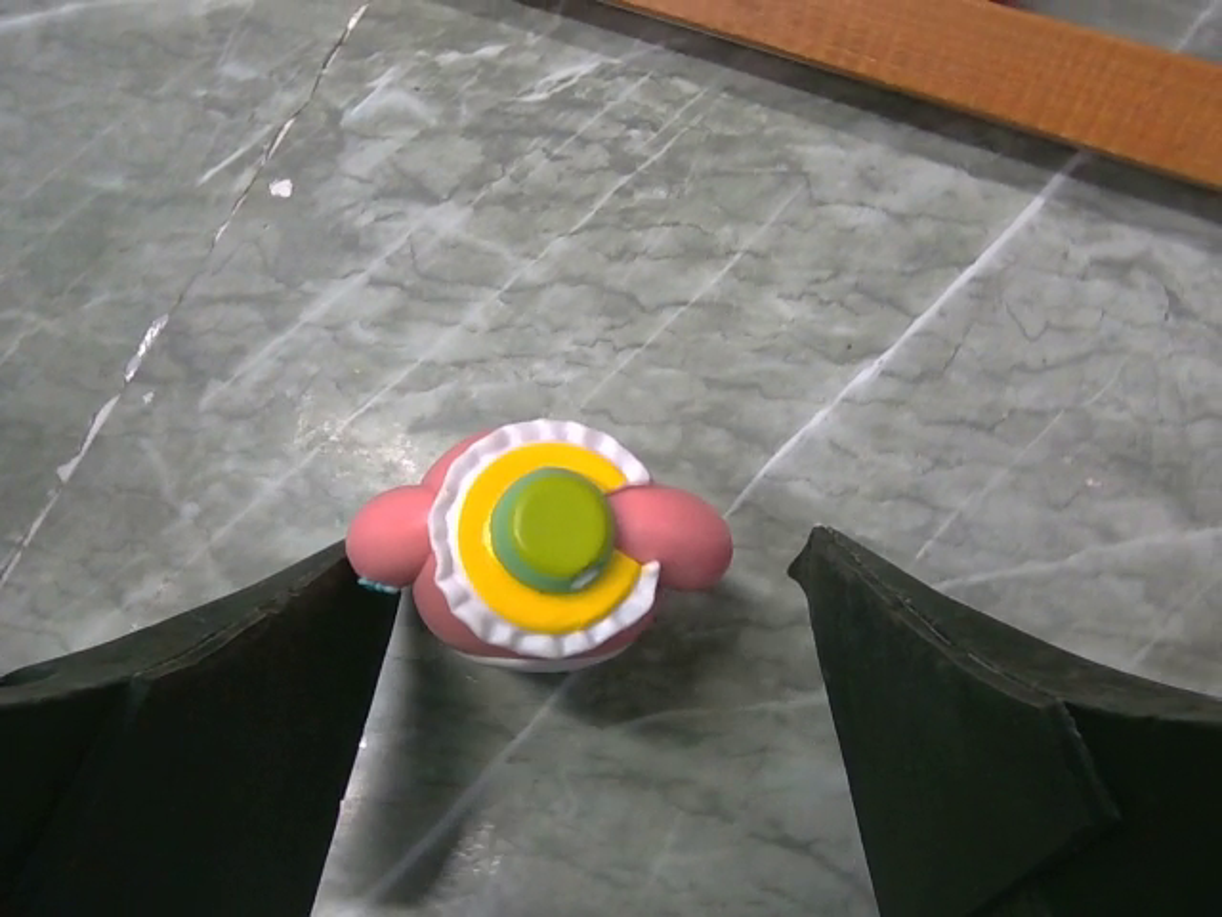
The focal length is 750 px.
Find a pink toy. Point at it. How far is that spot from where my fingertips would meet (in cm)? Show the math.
Where the fingertips would meet: at (599, 548), depth ≈ 14.9 cm
Pink toy: at (545, 545), depth ≈ 9.6 cm
Forward = object depth − fingertip depth = 9.6 − 14.9 = -5.3 cm
Right of the fingertips ≈ -0.5 cm
Down from the fingertips ≈ -0.7 cm
Total distance = √(forward² + right² + down²) = √((-5.3)² + (-0.5)² + (-0.7)²) = 5.4 cm
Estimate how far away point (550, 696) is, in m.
0.148
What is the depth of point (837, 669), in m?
0.128
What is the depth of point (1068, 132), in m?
0.155
